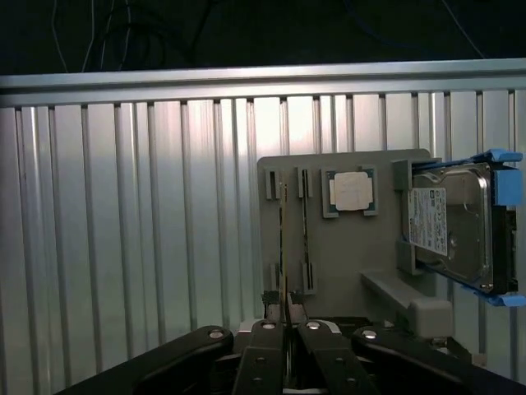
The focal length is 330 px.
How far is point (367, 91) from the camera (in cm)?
38.8
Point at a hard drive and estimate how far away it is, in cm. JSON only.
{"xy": [461, 234], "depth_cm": 26.7}
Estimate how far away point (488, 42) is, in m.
1.23
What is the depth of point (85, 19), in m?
1.24
